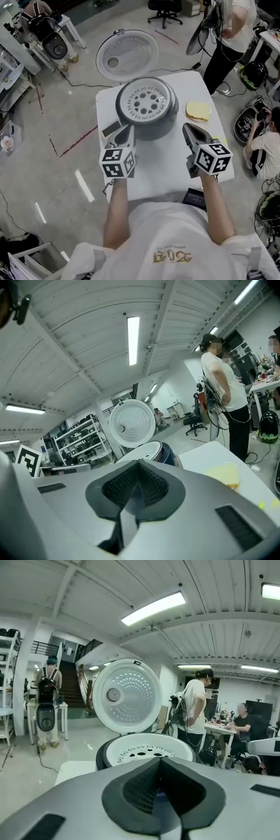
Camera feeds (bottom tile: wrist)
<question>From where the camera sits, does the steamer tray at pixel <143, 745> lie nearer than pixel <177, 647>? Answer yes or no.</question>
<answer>yes</answer>
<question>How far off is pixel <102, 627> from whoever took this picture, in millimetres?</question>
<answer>About 2559 millimetres.</answer>
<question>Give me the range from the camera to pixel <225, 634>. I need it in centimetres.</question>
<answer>Approximately 167.5 centimetres.</answer>
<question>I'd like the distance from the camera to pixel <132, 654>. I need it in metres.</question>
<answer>About 3.722 metres.</answer>
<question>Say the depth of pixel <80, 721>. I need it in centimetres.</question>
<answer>291.1 centimetres.</answer>
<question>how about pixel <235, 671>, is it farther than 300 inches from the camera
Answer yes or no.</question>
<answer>no</answer>
